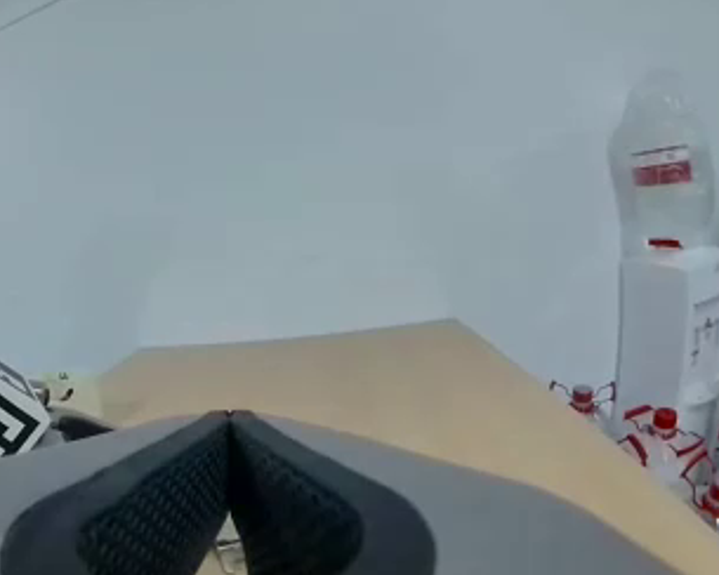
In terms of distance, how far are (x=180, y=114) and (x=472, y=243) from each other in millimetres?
994

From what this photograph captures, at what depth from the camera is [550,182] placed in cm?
111.7

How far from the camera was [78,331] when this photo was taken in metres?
1.02

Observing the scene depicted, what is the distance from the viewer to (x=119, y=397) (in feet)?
2.28

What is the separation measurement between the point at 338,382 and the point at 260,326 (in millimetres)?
404

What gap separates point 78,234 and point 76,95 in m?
0.53

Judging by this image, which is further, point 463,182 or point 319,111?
point 463,182

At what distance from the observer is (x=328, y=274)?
1079 mm

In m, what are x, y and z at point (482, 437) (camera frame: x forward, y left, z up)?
(0.559, -0.193, -0.226)

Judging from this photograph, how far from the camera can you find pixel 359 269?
3.568 ft

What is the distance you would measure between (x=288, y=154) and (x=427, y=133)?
42.2cm

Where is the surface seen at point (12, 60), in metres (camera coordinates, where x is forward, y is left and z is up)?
(0.779, 1.316, 0.914)

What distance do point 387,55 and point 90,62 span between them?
1037mm

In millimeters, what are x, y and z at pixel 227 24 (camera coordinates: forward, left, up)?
(902, 368, 847)

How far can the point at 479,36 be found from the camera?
1.01 m

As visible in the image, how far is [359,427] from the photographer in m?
0.61

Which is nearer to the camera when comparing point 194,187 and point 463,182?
point 194,187

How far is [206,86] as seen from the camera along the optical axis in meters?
0.93

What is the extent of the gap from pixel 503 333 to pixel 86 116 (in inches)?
62.10

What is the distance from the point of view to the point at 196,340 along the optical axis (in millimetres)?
1069
